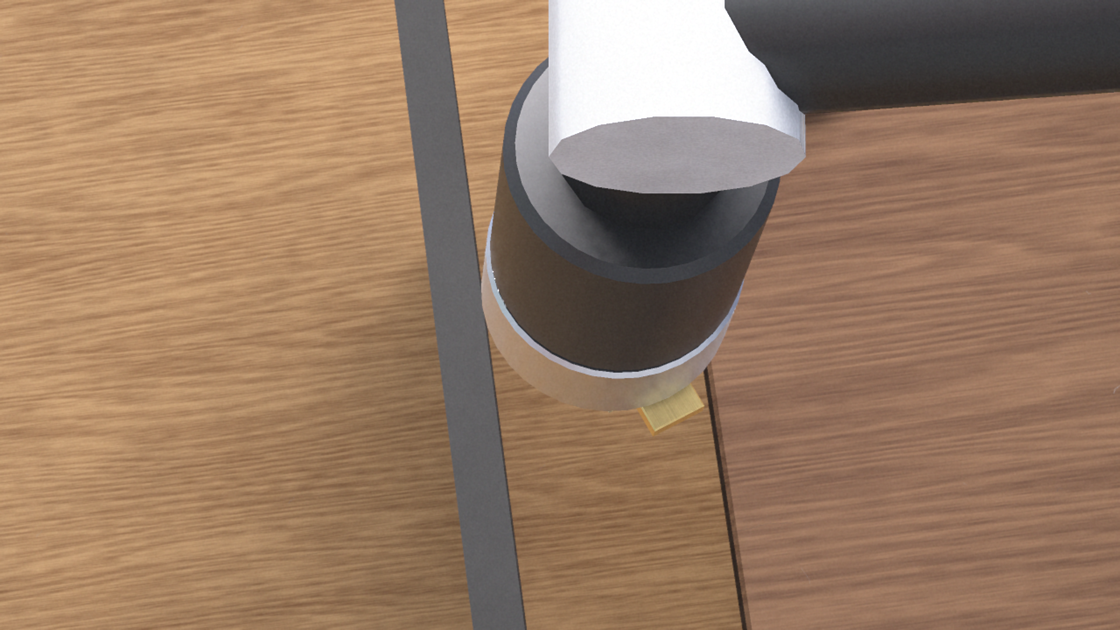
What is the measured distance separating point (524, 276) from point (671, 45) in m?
0.135

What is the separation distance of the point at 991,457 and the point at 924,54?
623 mm

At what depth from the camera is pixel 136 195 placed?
1892mm

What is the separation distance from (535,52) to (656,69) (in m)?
1.364

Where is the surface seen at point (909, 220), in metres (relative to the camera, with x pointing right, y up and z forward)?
(0.161, 0.043, 1.184)

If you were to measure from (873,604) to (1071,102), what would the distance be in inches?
9.99

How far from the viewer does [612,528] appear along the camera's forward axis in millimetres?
1830

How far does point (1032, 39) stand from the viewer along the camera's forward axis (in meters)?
0.546

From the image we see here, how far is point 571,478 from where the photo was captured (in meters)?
1.839

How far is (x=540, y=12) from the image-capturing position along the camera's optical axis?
6.319 ft

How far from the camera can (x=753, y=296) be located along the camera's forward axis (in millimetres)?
1176

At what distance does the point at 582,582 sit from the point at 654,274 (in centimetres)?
118.7

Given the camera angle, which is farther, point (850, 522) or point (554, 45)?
point (850, 522)

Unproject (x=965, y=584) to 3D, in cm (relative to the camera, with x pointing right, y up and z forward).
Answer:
(18.0, -12.0, 114.2)

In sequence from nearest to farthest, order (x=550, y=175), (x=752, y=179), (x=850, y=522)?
(x=752, y=179) → (x=550, y=175) → (x=850, y=522)

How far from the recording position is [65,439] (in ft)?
6.062

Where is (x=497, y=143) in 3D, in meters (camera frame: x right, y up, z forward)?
(-0.046, 0.127, 1.901)

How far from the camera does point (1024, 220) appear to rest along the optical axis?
46.61 inches

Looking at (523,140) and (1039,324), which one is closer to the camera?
(523,140)

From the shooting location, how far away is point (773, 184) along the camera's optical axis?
661mm

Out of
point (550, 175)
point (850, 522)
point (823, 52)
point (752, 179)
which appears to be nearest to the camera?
point (823, 52)

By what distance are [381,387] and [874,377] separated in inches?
29.19

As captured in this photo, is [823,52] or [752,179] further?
[752,179]
